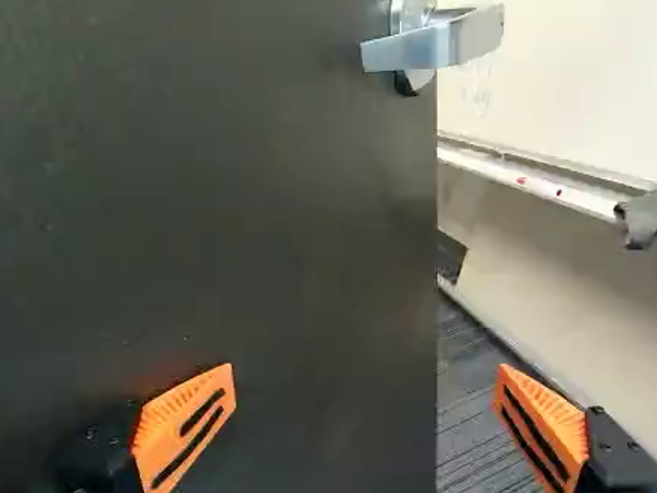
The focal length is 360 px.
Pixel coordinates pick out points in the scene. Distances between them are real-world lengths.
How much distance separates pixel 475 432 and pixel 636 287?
569 mm

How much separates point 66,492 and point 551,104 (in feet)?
3.15

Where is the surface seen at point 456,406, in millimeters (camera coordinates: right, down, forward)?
(405, 507, 1054)

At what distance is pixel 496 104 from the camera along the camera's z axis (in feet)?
3.08

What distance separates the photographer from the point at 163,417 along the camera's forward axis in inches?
5.31

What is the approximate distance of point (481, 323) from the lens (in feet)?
4.43

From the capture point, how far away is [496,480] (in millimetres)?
833

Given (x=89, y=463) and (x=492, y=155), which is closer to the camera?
(x=89, y=463)

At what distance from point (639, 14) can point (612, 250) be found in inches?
19.52

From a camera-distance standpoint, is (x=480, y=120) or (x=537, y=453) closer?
(x=537, y=453)

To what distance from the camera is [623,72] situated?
0.63 metres

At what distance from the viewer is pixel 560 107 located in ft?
2.51

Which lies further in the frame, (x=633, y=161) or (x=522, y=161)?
(x=522, y=161)

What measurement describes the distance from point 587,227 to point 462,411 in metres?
0.64

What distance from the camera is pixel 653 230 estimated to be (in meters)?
0.54

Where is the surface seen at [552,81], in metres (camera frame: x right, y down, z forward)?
(0.472, -0.345, 0.771)

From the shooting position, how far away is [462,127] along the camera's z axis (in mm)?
1093

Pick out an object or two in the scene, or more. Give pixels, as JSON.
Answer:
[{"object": "silver lever handle", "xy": [436, 41]}]
